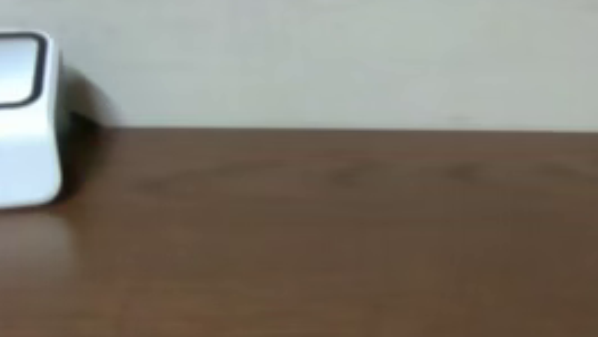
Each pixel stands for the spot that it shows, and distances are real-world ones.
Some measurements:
how far the point at [378, 254] from the point at [423, 129]
Round it. about 0.20 metres
Which sits closer to the camera, the point at [378, 254] or the point at [511, 108], in this frame? the point at [378, 254]
How far does the camera sit from the point at [196, 79]? Round it. about 0.61 metres
how far is the point at [403, 97] from the point at [511, 108] in real life
Round it. about 0.09 metres
the depth at the point at [423, 129]? Round it. about 0.61 metres
Let me know the depth of the point at [97, 32]. Round it. about 0.60 metres
Please tell me the depth of the point at [403, 97] as seen from the camera. Round it. about 0.60 metres
